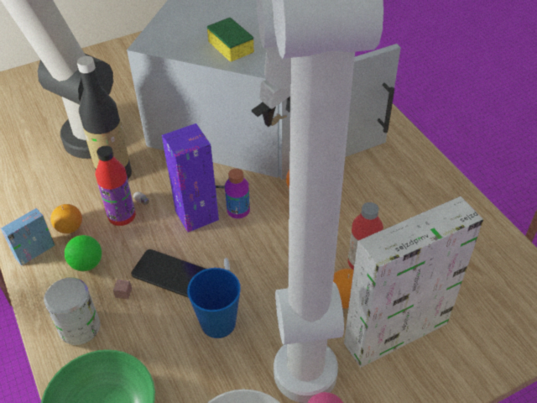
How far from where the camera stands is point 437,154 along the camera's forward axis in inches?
59.36

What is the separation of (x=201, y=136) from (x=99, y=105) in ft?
0.746

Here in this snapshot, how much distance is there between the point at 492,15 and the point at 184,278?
2.670 metres

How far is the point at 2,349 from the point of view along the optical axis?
2.128 meters

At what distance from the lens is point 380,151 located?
4.972 ft

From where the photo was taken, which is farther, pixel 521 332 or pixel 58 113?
pixel 58 113

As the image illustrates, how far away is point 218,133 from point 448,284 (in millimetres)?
590

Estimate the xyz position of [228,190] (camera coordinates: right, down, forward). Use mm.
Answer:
(-79, -23, 1334)

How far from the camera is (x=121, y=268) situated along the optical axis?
130.6 centimetres

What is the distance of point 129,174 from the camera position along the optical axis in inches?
57.72

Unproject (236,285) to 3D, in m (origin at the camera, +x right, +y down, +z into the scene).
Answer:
(-0.056, 0.146, 1.162)

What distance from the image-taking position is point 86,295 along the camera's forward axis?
1135 millimetres

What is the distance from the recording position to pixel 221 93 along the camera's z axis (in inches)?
52.81

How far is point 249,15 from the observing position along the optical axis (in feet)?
4.665

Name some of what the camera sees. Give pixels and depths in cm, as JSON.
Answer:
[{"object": "cup", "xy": [215, 296], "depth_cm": 121.4}, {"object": "box", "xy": [191, 176], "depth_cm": 125.9}]

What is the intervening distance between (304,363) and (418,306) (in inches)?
8.27

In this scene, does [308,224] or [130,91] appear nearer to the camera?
[308,224]
